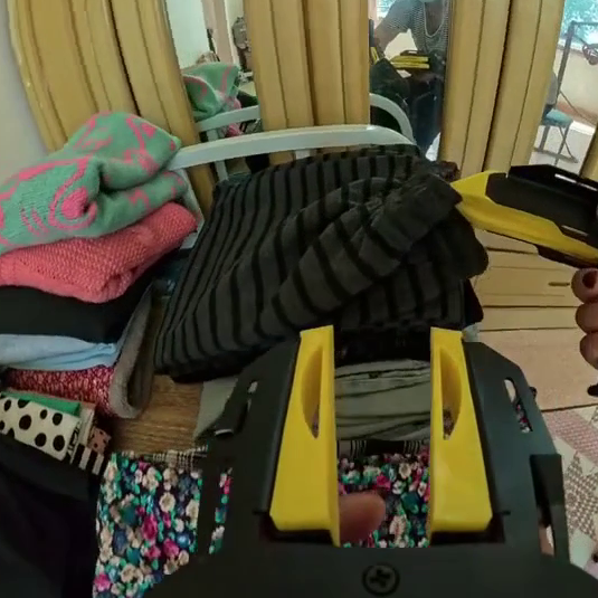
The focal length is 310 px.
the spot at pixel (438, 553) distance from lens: 40 mm
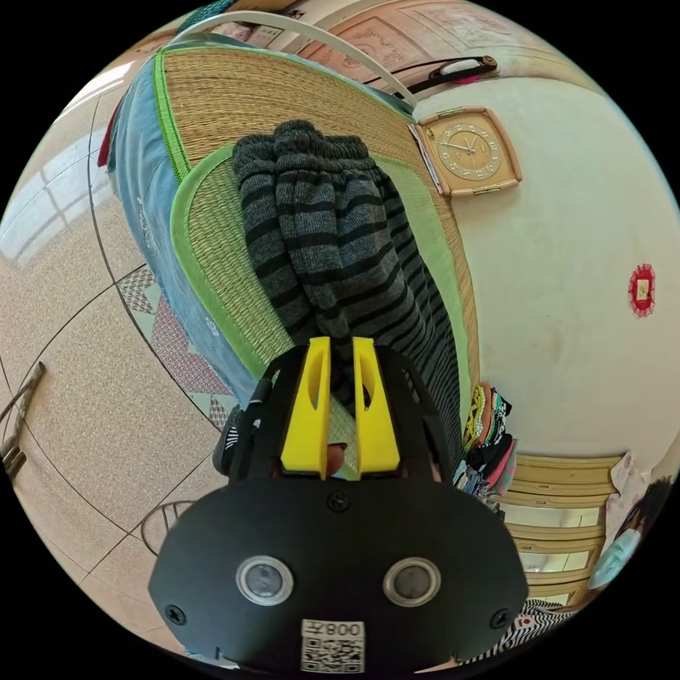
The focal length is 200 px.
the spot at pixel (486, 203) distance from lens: 637 mm
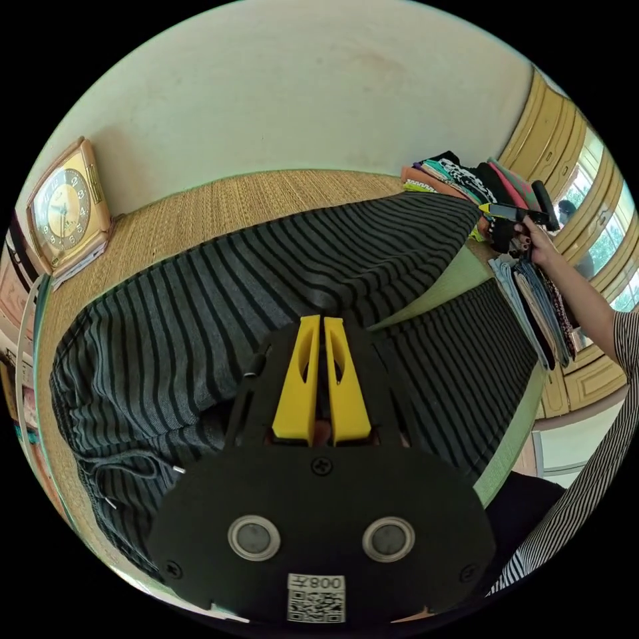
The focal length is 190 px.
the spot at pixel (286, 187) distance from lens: 450 mm
